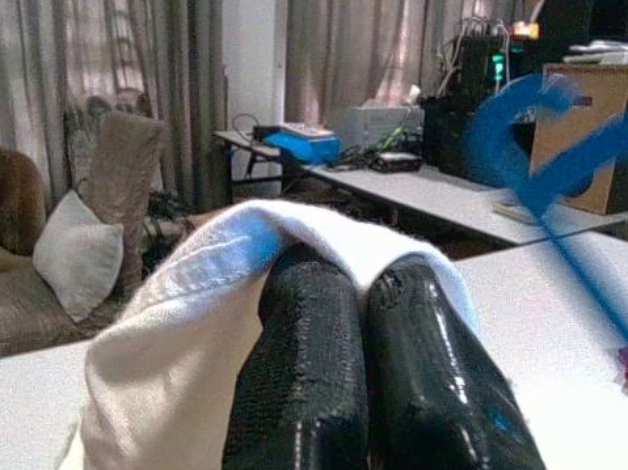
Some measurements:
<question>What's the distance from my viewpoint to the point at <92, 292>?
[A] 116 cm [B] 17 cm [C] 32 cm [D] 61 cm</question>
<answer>A</answer>
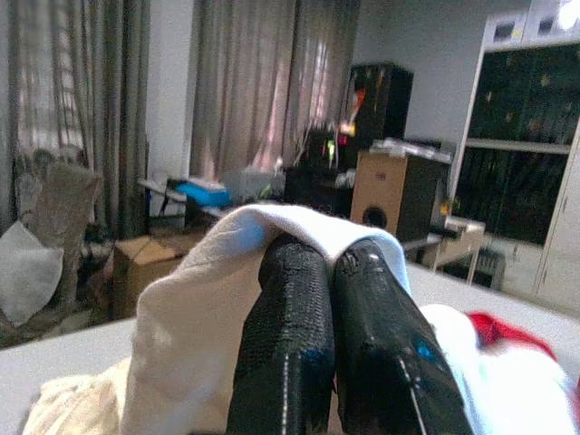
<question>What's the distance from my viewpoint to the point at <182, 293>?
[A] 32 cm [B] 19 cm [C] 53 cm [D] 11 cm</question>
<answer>D</answer>
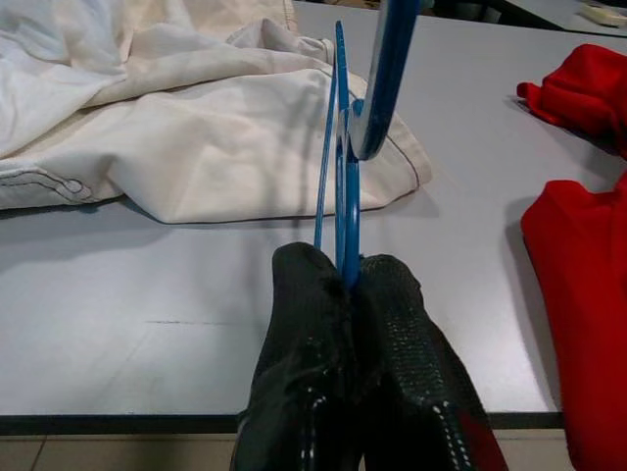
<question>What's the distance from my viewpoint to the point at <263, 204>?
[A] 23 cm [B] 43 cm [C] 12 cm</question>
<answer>A</answer>
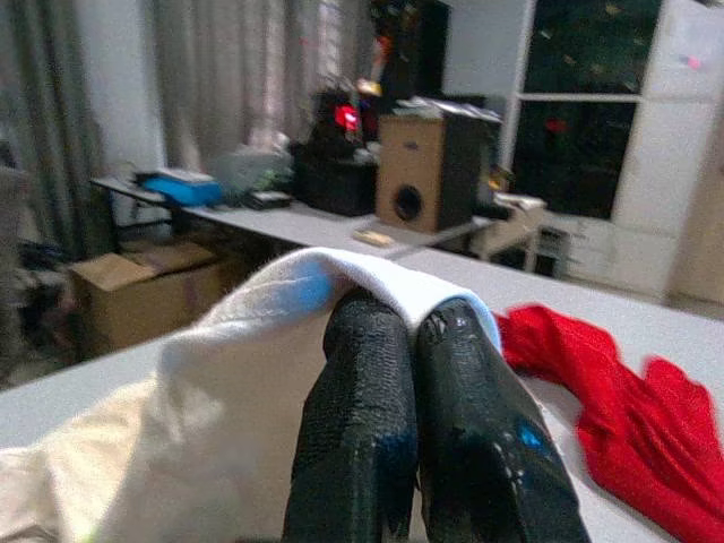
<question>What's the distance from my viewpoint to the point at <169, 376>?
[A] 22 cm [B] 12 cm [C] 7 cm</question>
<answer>B</answer>
